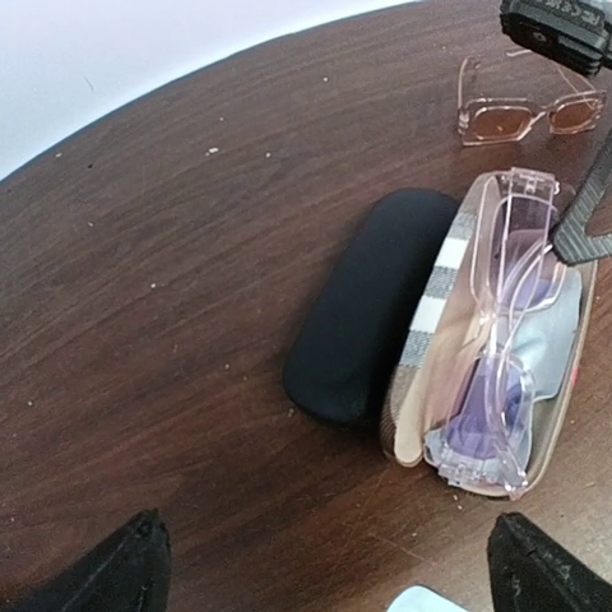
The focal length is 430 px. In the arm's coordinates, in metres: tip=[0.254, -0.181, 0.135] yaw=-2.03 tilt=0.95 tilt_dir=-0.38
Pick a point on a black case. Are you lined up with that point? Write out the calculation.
Black case: at (346, 351)
Spot straight below the gripper: (357, 541)
Gap right in the image ≈ -0.002 m
Gap up in the image ≈ 0.093 m
Image right, in the arm's axes = (cos(yaw), sin(yaw)) = (cos(-2.03), sin(-2.03)) = (-0.443, -0.896)
Image up, in the arm's axes = (-sin(yaw), cos(yaw)) = (0.896, -0.443)
Move = gap right × image right + gap up × image up = -0.002 × (-0.443, -0.896) + 0.093 × (0.896, -0.443) = (0.084, -0.039) m
New position = tip + move = (0.254, -0.181) + (0.084, -0.039) = (0.338, -0.220) m
Length of the move = √(0.084² + (-0.039)²) = 0.093 m
Lined up (within 0.02 m)? 0.093 ≥ 0.02, so no
